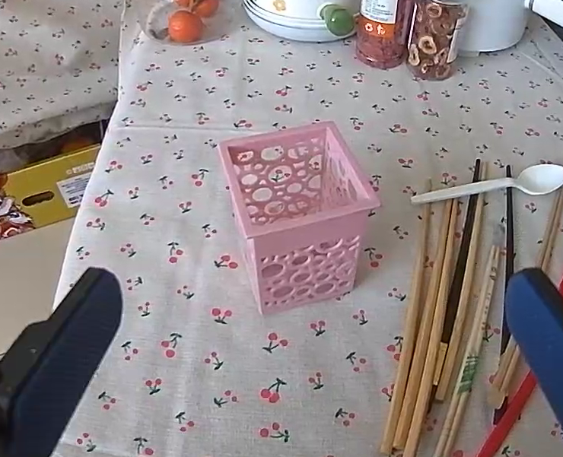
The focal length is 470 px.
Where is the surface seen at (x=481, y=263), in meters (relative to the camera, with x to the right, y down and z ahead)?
(0.155, 0.032, 0.342)

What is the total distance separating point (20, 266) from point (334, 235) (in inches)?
24.97

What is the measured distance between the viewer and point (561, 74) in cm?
50.0

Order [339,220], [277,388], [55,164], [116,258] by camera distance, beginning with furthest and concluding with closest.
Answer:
[55,164] → [116,258] → [277,388] → [339,220]

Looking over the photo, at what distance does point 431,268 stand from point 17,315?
0.62m

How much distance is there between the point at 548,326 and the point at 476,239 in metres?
0.28

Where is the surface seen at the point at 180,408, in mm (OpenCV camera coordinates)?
(-64, 116, 278)

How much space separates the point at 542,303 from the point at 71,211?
0.77 metres

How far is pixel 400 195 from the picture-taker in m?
0.39

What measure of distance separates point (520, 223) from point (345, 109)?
0.21m

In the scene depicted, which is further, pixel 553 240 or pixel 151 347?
pixel 553 240

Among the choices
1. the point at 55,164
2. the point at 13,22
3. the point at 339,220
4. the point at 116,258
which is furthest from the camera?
the point at 55,164

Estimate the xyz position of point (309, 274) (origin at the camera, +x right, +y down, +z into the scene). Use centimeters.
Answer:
(1.7, 3.0, 29.9)

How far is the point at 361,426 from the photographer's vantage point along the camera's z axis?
0.27 m

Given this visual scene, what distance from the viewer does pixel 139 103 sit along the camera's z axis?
0.46 meters

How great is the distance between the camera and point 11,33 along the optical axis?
0.54 meters

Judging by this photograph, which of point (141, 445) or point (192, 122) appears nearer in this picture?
point (141, 445)

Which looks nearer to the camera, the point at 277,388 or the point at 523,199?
the point at 277,388

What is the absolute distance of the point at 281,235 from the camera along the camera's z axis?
0.25 metres

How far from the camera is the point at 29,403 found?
0.237 feet

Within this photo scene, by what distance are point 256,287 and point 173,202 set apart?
0.397 feet

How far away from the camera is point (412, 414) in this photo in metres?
0.27

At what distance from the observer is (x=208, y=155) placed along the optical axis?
0.41 metres
